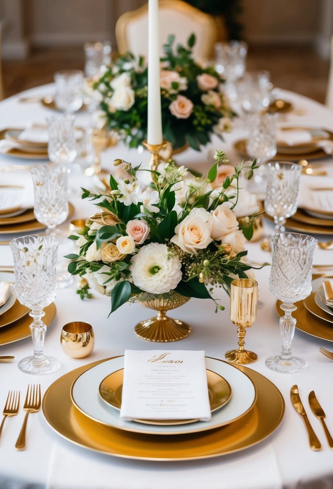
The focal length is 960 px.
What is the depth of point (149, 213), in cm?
147.8
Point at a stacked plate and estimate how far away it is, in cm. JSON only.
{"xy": [169, 438], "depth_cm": 126.6}
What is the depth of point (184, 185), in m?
1.522
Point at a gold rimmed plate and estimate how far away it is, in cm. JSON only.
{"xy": [157, 444], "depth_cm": 125.7}
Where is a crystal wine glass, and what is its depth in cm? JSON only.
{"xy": [290, 290], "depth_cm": 145.6}
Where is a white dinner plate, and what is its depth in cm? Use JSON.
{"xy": [113, 418], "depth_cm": 128.6}
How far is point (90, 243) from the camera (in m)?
1.478
